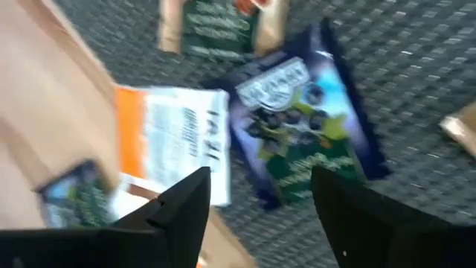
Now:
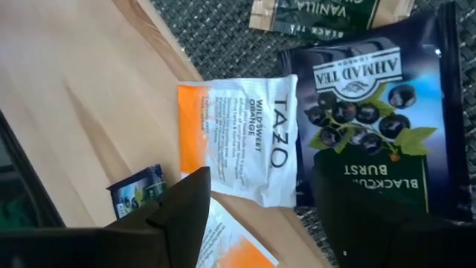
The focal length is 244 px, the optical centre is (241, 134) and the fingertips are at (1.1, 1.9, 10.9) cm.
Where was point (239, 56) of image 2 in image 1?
[153, 70]
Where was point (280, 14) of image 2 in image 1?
[186, 39]
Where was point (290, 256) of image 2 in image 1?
[217, 258]
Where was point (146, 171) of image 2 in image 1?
[78, 171]
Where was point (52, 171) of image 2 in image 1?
out of view
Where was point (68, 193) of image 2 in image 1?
out of view
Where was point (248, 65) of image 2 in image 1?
[162, 78]
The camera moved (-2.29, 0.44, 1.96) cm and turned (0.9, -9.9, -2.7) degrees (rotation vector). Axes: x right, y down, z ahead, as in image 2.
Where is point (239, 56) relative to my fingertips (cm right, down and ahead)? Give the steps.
Same point in image 1: (153, 70)
Lens distortion: small
With the camera's turn undone = (153, 70) rotated by (-0.9, 9.9, 2.7) degrees = (201, 74)
Parallax in x = 201 - 239 = -38 px
Pixels from centre = 201 - 241 = -40 px
Depth = (focal length * move right - pixels from centre * move ahead) / parallax = (244 * (-2.29) - (-40) * 1.96) / (-38) = (-558.76 - (-78.4)) / (-38) = -480.36 / (-38) = 12.6 cm
Right of the camera = (x - centre x) * depth / focal length = (239 - 241) * 12.6 / 244 = -0.1 cm
Down from the camera = (y - centre y) * depth / focal length = (56 - 134) * 12.6 / 244 = -4.0 cm
From the fingertips = (right, down, depth) - fingertips = (-0.1, -4.0, 12.6) - (1.1, 1.9, 10.9) = (-1.2, -5.9, 1.7) cm
Between the fingers? no
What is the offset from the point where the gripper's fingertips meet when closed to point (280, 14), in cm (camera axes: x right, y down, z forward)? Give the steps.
Same point in image 1: (186, 39)
Lens distortion: small
With the camera's turn undone = (186, 39) rotated by (-0.9, 9.9, 2.7) degrees = (234, 44)
Parallax in x = 234 - 280 = -46 px
Pixels from centre = 234 - 241 = -7 px
Depth = (focal length * move right - pixels from centre * move ahead) / parallax = (244 * (-2.29) - (-7) * 1.96) / (-46) = (-558.76 - (-13.72)) / (-46) = -545.04 / (-46) = 11.8 cm
Right of the camera = (x - centre x) * depth / focal length = (280 - 241) * 11.8 / 244 = 1.9 cm
Down from the camera = (y - centre y) * depth / focal length = (14 - 134) * 11.8 / 244 = -5.8 cm
From the fingertips = (right, down, depth) - fingertips = (1.9, -5.8, 11.8) - (1.1, 1.9, 10.9) = (0.8, -7.7, 0.9) cm
Between the fingers? no
